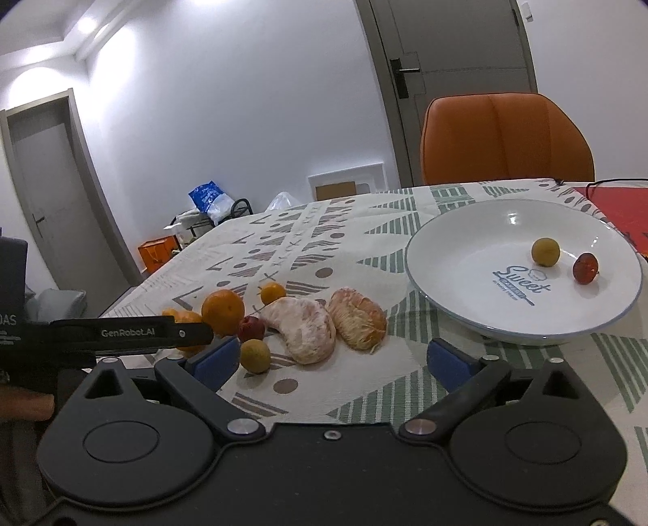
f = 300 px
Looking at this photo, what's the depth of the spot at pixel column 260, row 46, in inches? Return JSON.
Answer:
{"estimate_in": 55.4}
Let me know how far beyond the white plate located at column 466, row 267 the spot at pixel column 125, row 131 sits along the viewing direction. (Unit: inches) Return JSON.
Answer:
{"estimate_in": 64.0}
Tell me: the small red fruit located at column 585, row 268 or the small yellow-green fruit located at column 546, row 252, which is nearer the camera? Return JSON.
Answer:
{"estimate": "small red fruit"}
